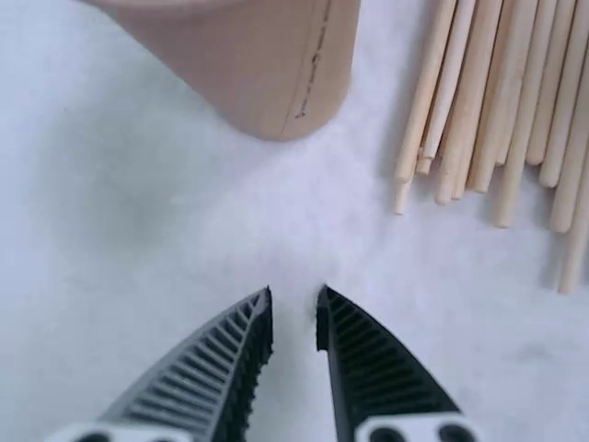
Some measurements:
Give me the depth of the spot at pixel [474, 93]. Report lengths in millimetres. 139 millimetres.
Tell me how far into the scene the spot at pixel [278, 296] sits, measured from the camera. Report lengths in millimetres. 149 millimetres.
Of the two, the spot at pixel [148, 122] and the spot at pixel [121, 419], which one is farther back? The spot at pixel [148, 122].
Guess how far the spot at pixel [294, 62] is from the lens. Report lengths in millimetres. 102 millimetres.
